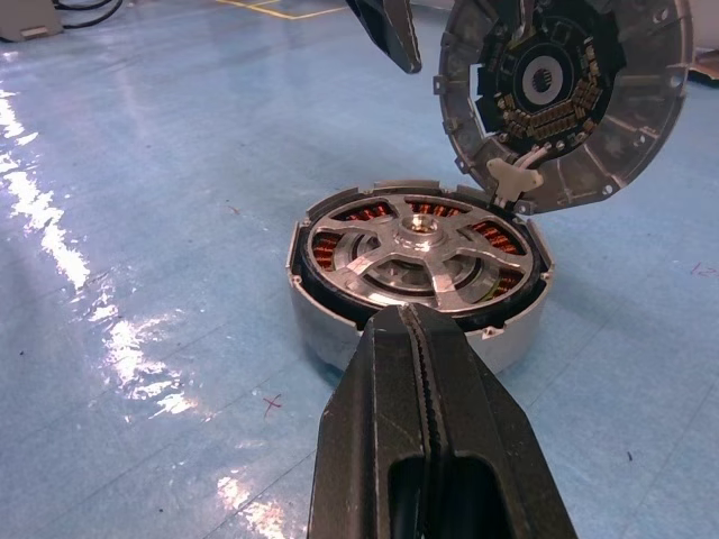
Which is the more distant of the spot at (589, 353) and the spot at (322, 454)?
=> spot at (589, 353)
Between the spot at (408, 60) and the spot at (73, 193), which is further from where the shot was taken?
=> spot at (73, 193)
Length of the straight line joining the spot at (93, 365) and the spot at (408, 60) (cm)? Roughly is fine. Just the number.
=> 16
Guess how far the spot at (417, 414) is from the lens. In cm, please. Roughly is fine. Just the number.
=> 7
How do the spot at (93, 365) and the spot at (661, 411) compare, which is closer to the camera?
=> spot at (661, 411)
